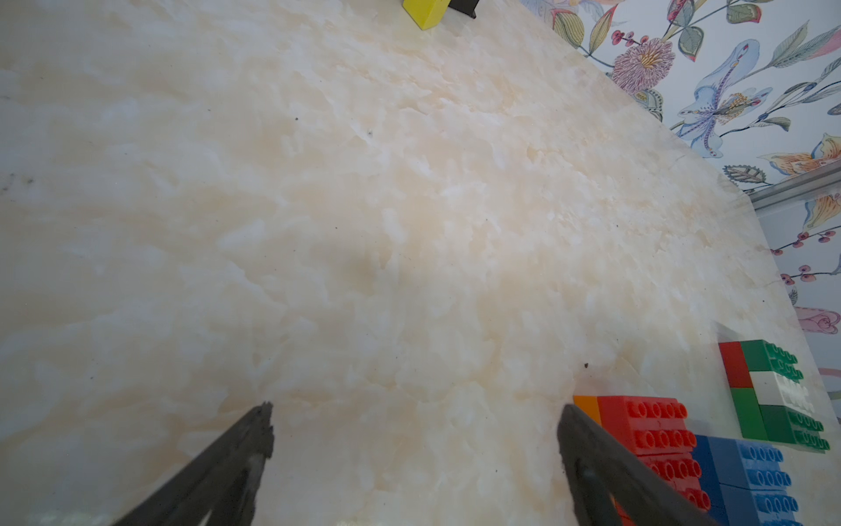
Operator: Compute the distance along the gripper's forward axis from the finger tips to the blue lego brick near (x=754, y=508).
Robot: Approximately 51 mm.
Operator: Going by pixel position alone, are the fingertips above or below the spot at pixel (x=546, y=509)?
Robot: Above.
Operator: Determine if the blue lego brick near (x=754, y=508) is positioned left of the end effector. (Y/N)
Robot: N.
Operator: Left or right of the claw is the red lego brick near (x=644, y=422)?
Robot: Right.
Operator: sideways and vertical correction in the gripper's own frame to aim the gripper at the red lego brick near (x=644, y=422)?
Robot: 151 mm right, 92 mm down.
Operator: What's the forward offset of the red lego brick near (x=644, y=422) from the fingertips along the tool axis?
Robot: Approximately 65 mm.
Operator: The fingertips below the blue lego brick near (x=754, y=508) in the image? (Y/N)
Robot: N.
